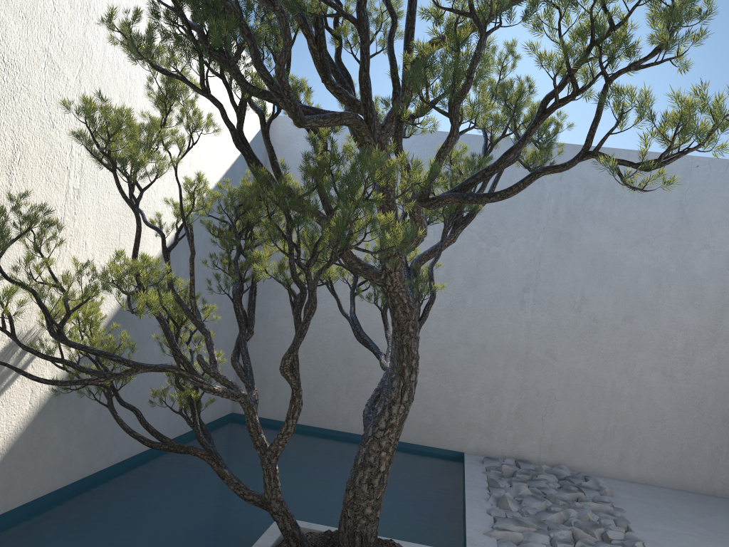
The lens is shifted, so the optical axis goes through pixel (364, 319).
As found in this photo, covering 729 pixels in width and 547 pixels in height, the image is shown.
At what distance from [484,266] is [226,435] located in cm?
261

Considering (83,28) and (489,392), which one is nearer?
(83,28)

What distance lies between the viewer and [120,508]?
3290mm

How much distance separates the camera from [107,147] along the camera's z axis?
2.20 m

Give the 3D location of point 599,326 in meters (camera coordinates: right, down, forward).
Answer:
(1.99, 0.06, 5.32)

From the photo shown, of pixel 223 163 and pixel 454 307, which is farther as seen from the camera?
pixel 454 307

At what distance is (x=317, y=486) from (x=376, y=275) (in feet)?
6.45

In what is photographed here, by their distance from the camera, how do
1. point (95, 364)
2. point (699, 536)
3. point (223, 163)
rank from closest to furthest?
point (95, 364), point (699, 536), point (223, 163)

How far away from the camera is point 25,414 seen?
2.97 metres

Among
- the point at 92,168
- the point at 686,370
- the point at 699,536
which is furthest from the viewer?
the point at 686,370

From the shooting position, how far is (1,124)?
2566 mm

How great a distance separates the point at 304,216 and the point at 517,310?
3819 mm

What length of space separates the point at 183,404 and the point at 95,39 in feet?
6.03

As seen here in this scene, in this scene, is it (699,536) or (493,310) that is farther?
(493,310)

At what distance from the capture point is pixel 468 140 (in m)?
5.47

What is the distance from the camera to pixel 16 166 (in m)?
2.69

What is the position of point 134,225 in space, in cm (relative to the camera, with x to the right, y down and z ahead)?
(-135, -55, 369)

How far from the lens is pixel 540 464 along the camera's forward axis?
541 centimetres

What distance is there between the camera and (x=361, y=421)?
565 centimetres

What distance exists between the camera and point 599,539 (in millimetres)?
3729

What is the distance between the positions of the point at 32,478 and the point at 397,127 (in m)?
2.44

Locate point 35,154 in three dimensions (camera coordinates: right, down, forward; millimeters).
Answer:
(-1458, -727, 2788)

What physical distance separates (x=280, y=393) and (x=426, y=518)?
91.2 inches
